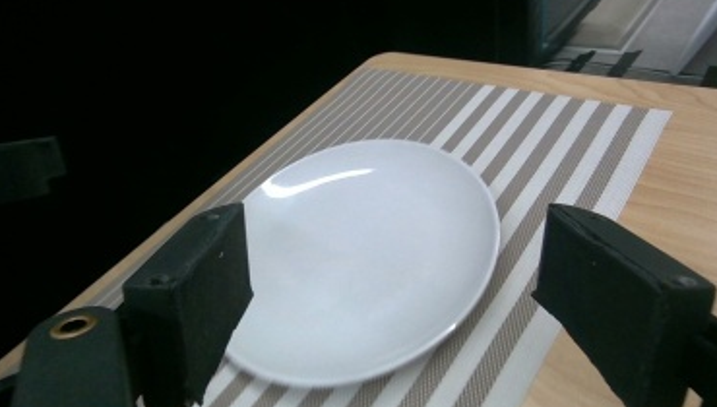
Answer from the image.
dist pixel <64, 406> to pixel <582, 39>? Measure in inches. Best guess: 75.5 inches.
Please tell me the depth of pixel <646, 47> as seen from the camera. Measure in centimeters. It's roughly 148.3 centimeters from the lens.
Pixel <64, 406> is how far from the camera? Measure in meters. The depth is 0.049 meters.
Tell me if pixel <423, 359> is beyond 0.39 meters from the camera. No.
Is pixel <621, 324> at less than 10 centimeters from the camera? Yes.
